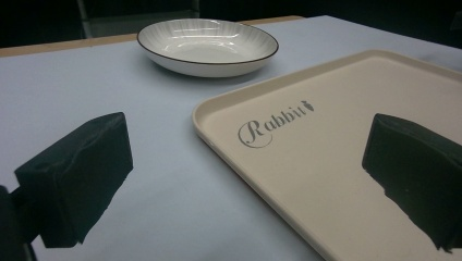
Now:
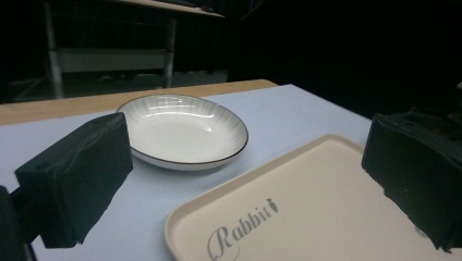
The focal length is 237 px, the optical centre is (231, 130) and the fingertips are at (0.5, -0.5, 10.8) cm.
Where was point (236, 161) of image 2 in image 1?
[267, 73]
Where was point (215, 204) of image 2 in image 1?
[245, 104]
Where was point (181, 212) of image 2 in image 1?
[209, 106]
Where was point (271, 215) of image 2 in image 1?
[307, 113]
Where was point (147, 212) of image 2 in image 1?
[175, 109]
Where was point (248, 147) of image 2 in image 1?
[280, 63]
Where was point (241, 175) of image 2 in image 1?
[271, 79]
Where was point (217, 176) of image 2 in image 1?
[246, 83]
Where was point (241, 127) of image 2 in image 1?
[270, 41]
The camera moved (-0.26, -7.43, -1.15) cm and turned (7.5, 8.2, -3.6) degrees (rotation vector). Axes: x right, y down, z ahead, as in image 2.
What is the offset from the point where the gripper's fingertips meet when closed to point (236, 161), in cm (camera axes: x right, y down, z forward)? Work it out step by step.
In image 1: (267, 73)
Lens distortion: small
Corrected for the turn = (267, 73) rotated by (-7.5, -8.2, 3.6) degrees = (235, 107)
Shift in y = 107 − 161 = -54 px
Pixels from centre = 107 − 130 = -23 px
Depth = (focal length × move down − pixels from centre × move ahead) ÷ shift = (237 × (-7.43) − (-23) × (-1.15)) ÷ (-54) = (-1760.91 − 26.45) ÷ (-54) = -1787.36 ÷ (-54) = 33.1 cm
Right of the camera = (x − centre x) × depth ÷ focal length = (236 − 231) × 33.1 ÷ 237 = 0.7 cm
Down from the camera = (y − centre y) × depth ÷ focal length = (161 − 130) × 33.1 ÷ 237 = 4.3 cm
From the fingertips = (right, down, depth) − fingertips = (0.7, 4.3, 33.1) − (0.5, -0.5, 10.8) = (0.2, 4.8, 22.3) cm
Is that point where the fingertips would close? no
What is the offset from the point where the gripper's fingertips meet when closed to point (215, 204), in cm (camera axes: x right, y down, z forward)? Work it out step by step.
In image 1: (245, 104)
Lens distortion: small
Corrected for the turn = (245, 104) rotated by (-7.5, -8.2, 3.6) degrees = (212, 135)
Shift in y = 135 − 204 = -69 px
Pixels from centre = 135 − 130 = 5 px
Depth = (focal length × move down − pixels from centre × move ahead) ÷ shift = (237 × (-7.43) − 5 × (-1.15)) ÷ (-69) = (-1760.91 − (-5.75)) ÷ (-69) = -1755.16 ÷ (-69) = 25.4 cm
Right of the camera = (x − centre x) × depth ÷ focal length = (215 − 231) × 25.4 ÷ 237 = -1.7 cm
Down from the camera = (y − centre y) × depth ÷ focal length = (204 − 130) × 25.4 ÷ 237 = 7.9 cm
From the fingertips = (right, down, depth) − fingertips = (-1.7, 7.9, 25.4) − (0.5, -0.5, 10.8) = (-2.2, 8.4, 14.6) cm
Is that point where the fingertips would close? no
